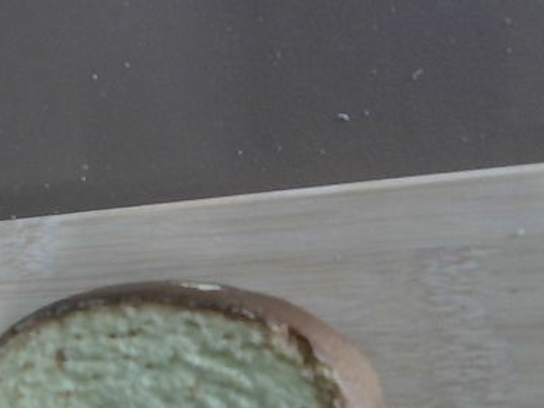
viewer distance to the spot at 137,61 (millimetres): 193
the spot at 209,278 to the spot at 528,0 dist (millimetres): 106
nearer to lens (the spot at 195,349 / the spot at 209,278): spot at 195,349
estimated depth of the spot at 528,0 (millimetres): 169
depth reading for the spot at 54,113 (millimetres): 199
